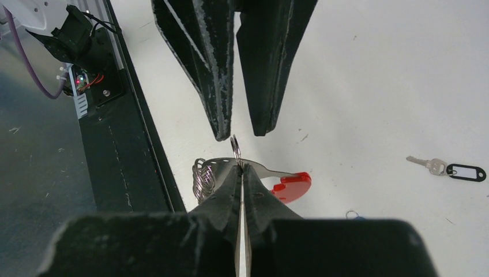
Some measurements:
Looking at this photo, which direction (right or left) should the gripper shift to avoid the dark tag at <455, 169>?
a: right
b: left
b
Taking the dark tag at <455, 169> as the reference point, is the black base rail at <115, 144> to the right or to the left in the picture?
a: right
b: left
b
